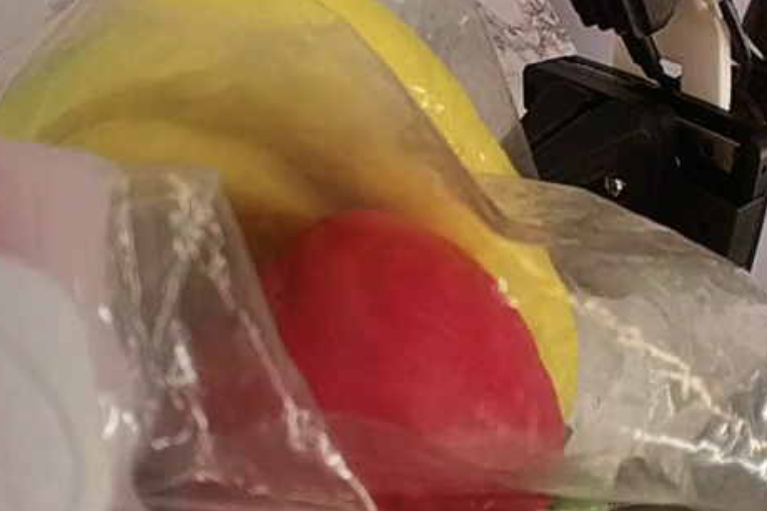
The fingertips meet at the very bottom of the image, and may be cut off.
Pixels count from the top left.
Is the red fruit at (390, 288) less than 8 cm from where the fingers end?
yes

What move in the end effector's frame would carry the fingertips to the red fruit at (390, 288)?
left: 0.1 cm; up: 4.1 cm; forward: 0.8 cm

